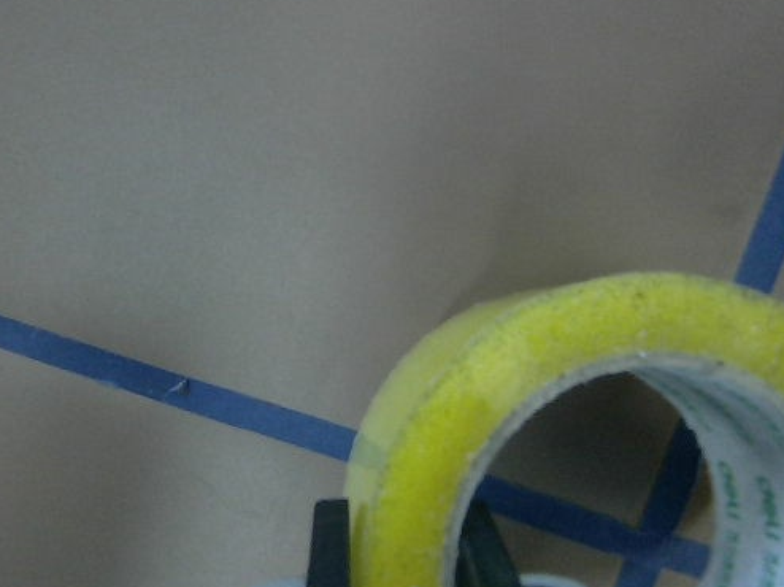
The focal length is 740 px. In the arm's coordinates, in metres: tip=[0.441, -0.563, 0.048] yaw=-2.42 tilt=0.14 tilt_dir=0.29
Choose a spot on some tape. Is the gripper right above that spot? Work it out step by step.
Tape: pixel (551, 362)
Where the gripper would land: (400, 546)
Offset right in the picture ≈ 0.029 m
Offset up in the picture ≈ 0.044 m
Picture right, in the arm's axes = (cos(yaw), sin(yaw)) = (cos(-2.42), sin(-2.42)) = (-0.751, -0.661)
Picture up, in the arm's axes = (-sin(yaw), cos(yaw)) = (0.661, -0.751)
Move = offset right × picture right + offset up × picture up = 0.029 × (-0.751, -0.661) + 0.044 × (0.661, -0.751) = (0.007, -0.052) m
New position = tip + move = (0.441, -0.563) + (0.007, -0.052) = (0.448, -0.615) m
Distance to move = √(0.007² + (-0.052)²) = 0.052 m
Lined up (within 0.02 m)? 0.052 ≥ 0.02, so no
